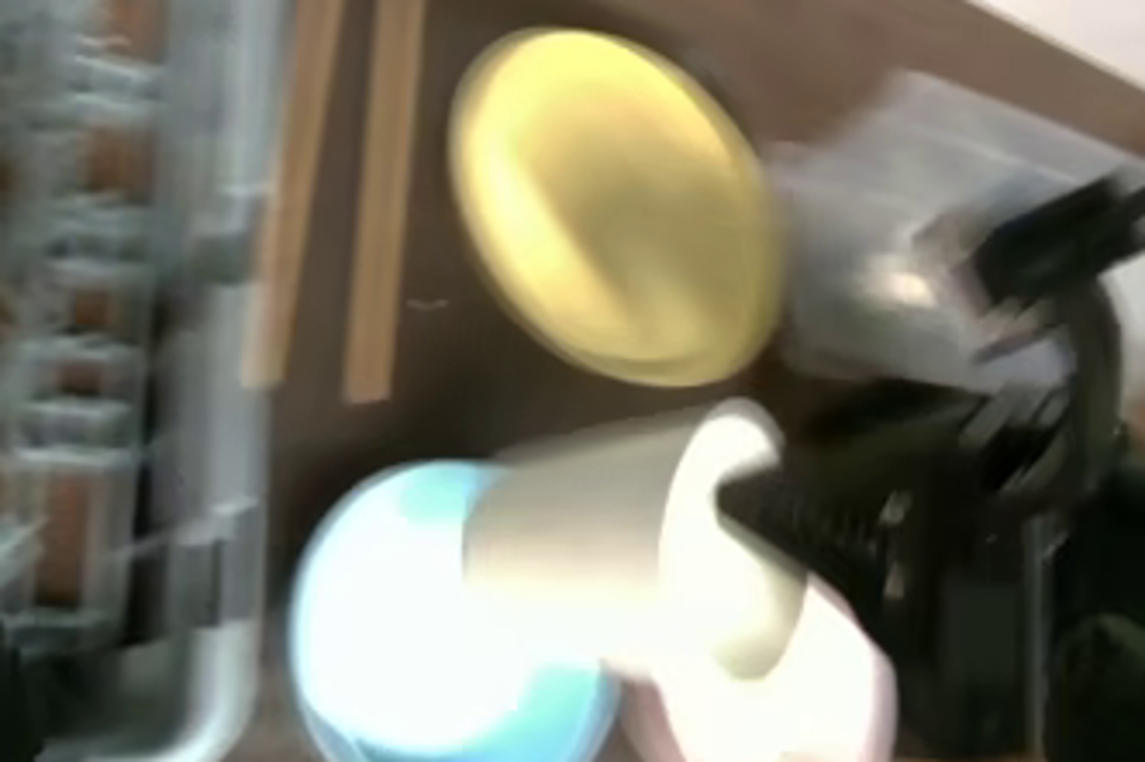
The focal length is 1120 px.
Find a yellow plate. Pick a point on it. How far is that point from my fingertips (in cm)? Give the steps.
Where the fingertips would meet: pixel (514, 680), depth: about 9.5 cm
Yellow plate: pixel (612, 198), depth: about 55.4 cm
Forward = object depth - fingertip depth = 55.4 - 9.5 = 45.9 cm
Right of the fingertips: about 4.4 cm
Down from the fingertips: about -7.6 cm
Total distance = sqrt(forward^2 + right^2 + down^2) = sqrt(45.9^2 + 4.4^2 + (-7.6)^2) = 46.7 cm
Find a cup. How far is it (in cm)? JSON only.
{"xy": [612, 574], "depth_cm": 32.7}
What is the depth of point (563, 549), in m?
0.345
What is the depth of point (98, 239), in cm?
38.7
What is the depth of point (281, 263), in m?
0.438
